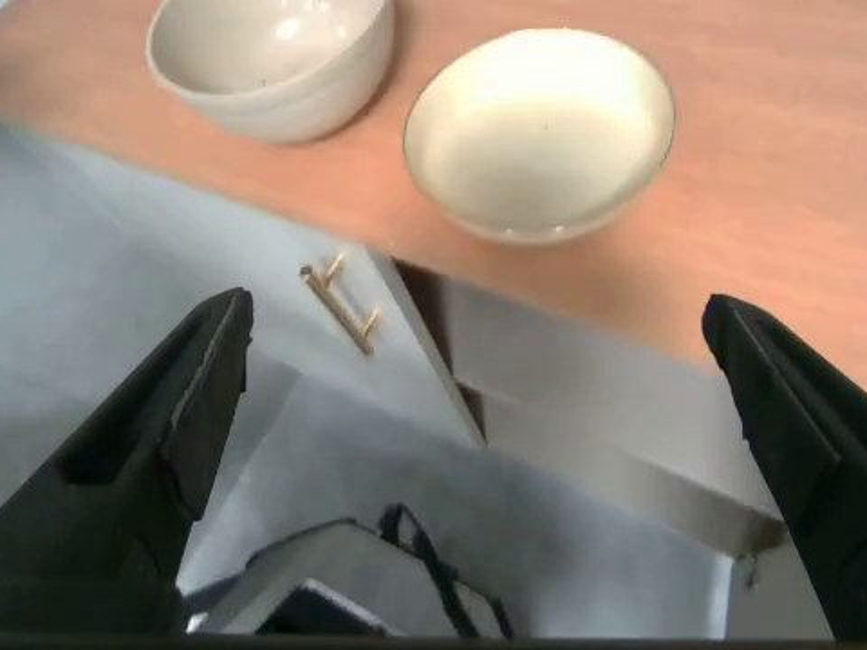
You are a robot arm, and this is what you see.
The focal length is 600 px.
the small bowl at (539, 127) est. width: 6 inches
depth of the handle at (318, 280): 18 inches
